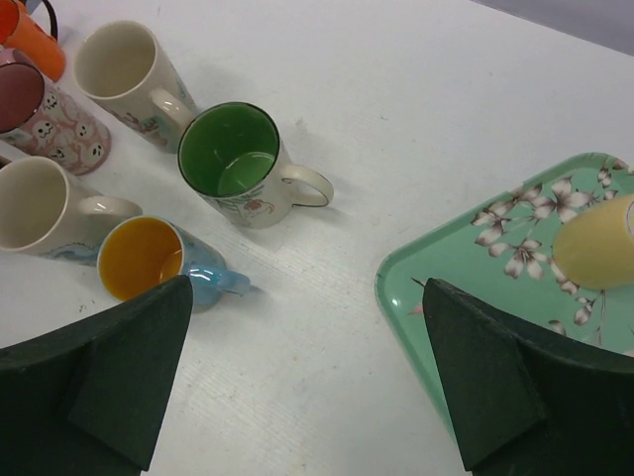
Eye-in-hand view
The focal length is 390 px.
Q: Moving the gripper 0.08 metres ahead, are its fingertips carried past the green floral tray at (493, 252)? Return JSON.
A: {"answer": false}
Q: Is it more than 0.2 metres in a straight line from the gripper's fingertips to the green-lined mug? Return JSON.
A: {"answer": true}
Q: Which way should the gripper move sideways to get away from the green floral tray at (493, 252), left or right? Return JSON.
A: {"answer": "left"}
Q: To reach the green floral tray at (493, 252) in this image, which way should the green-lined mug go vertically? Return JSON.
A: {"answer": "down"}
